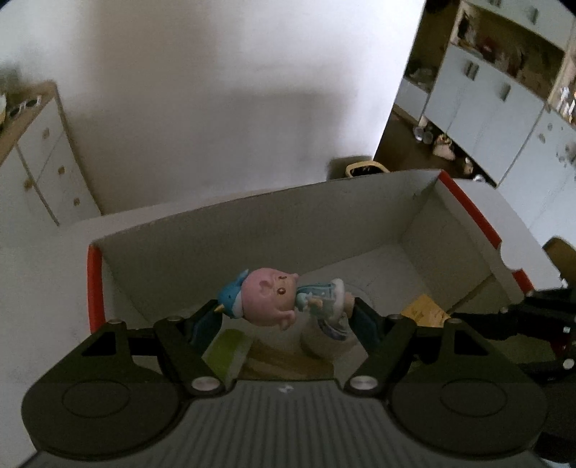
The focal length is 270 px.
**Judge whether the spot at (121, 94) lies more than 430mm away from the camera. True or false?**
true

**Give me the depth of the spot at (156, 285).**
168mm

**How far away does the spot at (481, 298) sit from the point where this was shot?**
189mm

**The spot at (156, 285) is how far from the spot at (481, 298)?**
266mm

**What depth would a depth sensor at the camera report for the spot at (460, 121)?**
1662mm

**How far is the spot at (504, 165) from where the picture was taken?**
1405mm

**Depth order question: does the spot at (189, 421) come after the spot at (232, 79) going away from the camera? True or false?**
false

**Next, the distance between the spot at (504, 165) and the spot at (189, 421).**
2174mm

